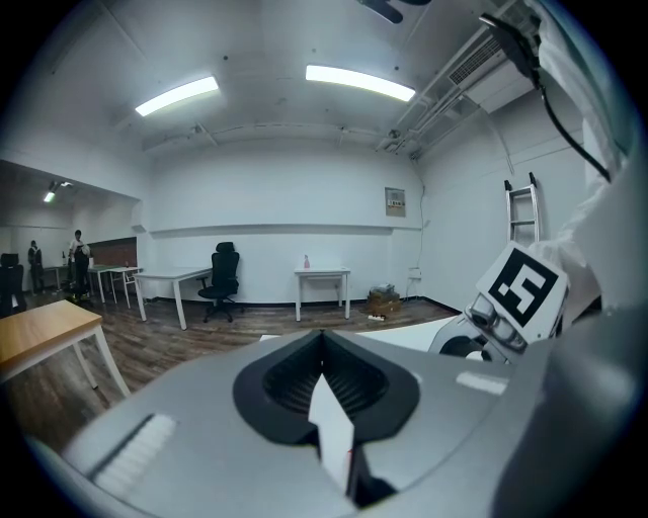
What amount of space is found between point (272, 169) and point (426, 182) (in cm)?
264.3

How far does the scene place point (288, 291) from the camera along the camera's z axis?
2380 mm

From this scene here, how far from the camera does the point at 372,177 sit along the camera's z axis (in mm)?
2296

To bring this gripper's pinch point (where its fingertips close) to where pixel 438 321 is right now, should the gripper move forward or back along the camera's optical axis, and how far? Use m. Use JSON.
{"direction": "forward", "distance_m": 0.393}

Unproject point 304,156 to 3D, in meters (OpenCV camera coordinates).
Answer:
(-0.242, -1.630, 2.148)

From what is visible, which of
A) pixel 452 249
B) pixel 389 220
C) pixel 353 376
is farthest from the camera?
pixel 389 220

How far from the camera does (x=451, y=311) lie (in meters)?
1.87

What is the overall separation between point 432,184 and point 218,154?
366.1 cm

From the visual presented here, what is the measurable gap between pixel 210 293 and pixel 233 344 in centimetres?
80.9

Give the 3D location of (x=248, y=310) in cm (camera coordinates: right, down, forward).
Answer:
(-112.1, 81.4, 221.9)

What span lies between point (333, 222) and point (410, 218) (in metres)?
1.41

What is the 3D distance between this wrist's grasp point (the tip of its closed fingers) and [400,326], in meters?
2.05

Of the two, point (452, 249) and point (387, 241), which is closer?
point (452, 249)

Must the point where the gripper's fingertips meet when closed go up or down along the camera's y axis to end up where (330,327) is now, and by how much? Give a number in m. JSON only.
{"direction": "down", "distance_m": 0.803}

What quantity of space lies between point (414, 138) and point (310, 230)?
92.30 inches

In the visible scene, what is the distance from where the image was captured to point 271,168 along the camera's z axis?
2112 millimetres

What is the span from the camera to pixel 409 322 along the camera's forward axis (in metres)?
1.78

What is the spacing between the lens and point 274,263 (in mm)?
2316

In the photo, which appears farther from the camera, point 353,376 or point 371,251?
point 371,251

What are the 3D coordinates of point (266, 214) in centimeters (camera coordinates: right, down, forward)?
(-79.2, -65.9, 217.7)

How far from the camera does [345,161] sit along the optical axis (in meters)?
2.23

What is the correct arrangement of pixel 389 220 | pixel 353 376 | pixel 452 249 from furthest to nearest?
1. pixel 389 220
2. pixel 452 249
3. pixel 353 376

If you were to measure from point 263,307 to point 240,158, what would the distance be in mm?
2462

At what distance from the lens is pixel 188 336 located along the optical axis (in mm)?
1330

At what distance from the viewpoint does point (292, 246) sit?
2321 millimetres

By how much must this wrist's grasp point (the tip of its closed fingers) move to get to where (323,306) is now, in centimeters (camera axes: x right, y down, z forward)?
(5.6, 72.6, 232.9)
